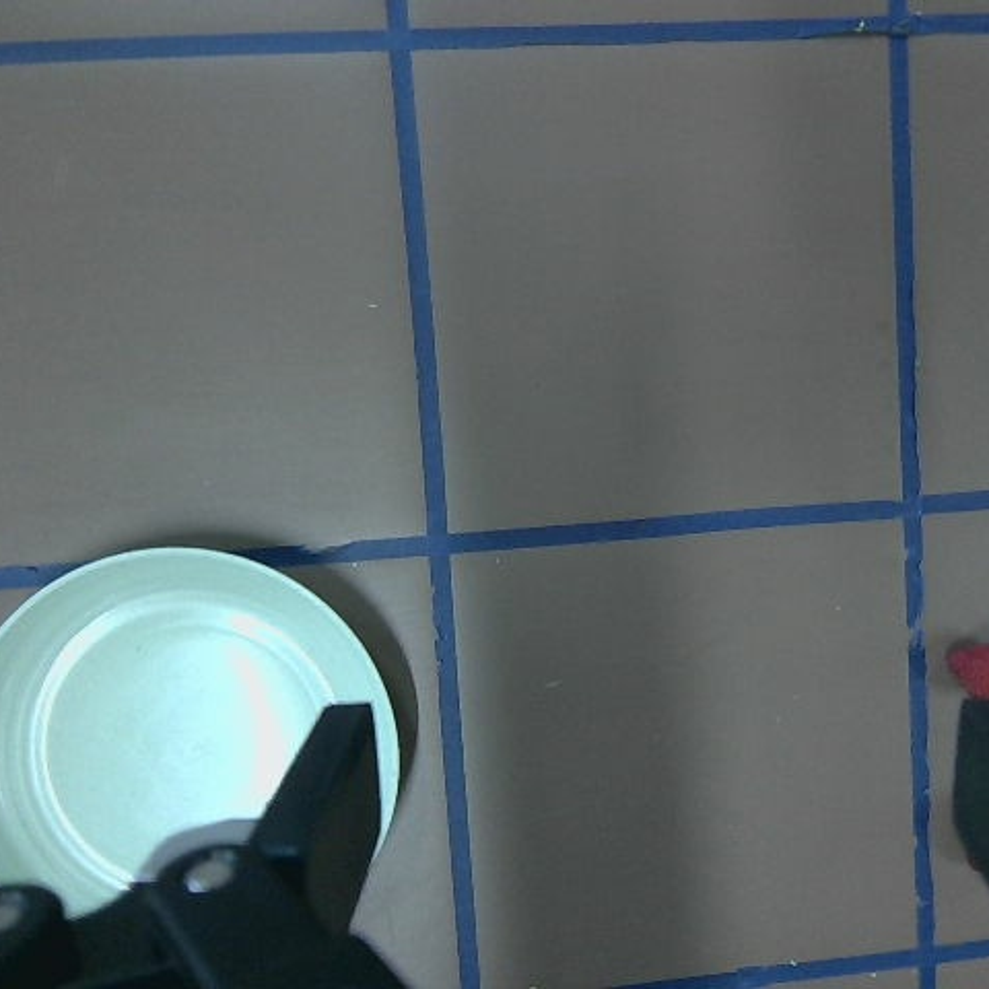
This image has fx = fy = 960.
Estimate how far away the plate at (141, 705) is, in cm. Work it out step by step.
Real span ≈ 13.7 cm
Opposite edges: (120, 554), (192, 827)
Apparent span = sqrt((192 - 120)^2 + (827 - 554)^2) = 282 px
Depth = focal length * real span / apparent span = 960 * 13.7 / 282 = 46.6 cm
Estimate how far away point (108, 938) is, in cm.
9.8
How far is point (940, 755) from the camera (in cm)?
50.0
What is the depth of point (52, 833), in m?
0.45
